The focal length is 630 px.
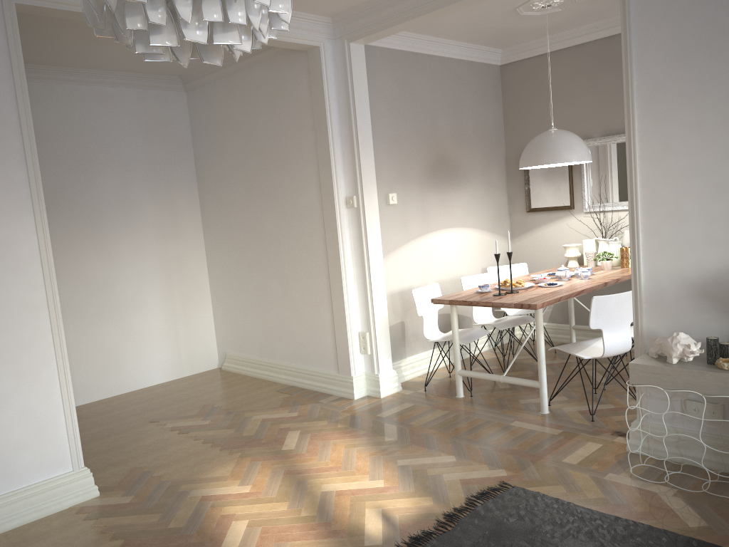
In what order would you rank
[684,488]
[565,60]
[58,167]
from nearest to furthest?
[684,488]
[58,167]
[565,60]

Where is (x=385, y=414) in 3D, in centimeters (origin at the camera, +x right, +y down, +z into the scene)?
(15, 91, 439)

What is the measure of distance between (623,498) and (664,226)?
4.35 ft

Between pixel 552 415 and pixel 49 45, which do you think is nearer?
pixel 552 415

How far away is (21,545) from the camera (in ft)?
9.81

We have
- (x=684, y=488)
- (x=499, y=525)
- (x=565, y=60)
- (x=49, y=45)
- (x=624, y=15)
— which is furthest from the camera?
(x=565, y=60)

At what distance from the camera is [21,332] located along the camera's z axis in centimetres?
323

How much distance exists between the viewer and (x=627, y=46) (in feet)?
10.3

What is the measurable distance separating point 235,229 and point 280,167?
2.97 feet

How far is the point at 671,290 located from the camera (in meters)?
3.16

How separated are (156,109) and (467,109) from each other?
2836 millimetres

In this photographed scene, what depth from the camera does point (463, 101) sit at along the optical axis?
18.7ft

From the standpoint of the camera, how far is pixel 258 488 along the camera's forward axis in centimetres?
338

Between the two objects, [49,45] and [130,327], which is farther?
[130,327]

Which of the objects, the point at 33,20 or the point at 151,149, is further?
the point at 151,149

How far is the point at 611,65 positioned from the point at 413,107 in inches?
67.8

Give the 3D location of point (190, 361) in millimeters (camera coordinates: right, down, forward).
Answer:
(-1669, 747, 6054)

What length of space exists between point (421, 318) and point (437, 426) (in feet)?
4.77

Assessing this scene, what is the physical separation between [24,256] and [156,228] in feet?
8.51

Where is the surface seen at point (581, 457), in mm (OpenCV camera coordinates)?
(1164, 935, 3391)

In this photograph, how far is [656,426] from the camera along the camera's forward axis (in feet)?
10.8

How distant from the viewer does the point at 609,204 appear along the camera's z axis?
5477 millimetres

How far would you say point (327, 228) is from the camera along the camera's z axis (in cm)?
477
